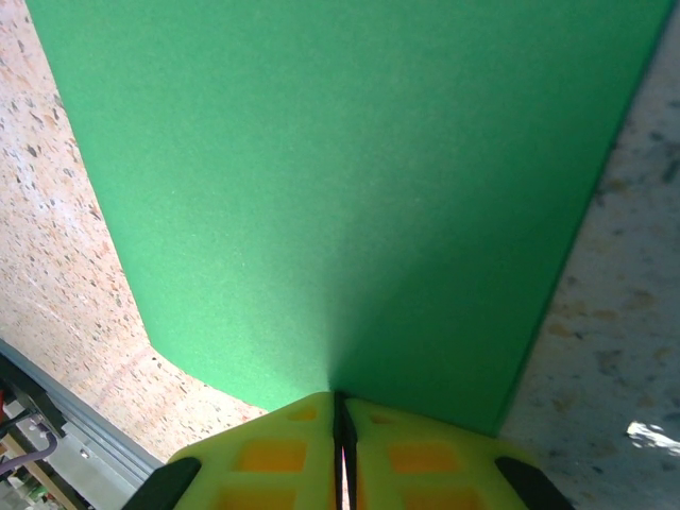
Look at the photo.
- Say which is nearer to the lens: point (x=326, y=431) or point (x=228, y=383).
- Point (x=326, y=431)
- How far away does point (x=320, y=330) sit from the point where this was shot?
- Around 8.1 cm
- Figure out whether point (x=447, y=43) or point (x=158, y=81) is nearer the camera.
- Point (x=447, y=43)
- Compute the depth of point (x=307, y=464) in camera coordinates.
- Around 6.1 cm
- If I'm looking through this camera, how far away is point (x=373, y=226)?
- Around 6.1 cm
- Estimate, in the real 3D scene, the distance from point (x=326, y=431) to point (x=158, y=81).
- Around 6.5 cm
